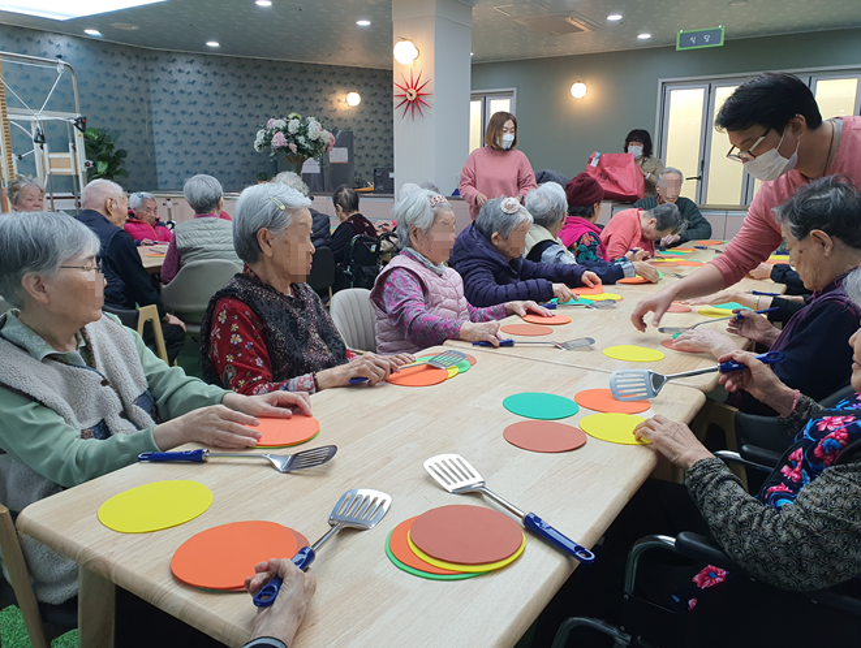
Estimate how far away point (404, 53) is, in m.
5.846
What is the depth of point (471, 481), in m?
1.011
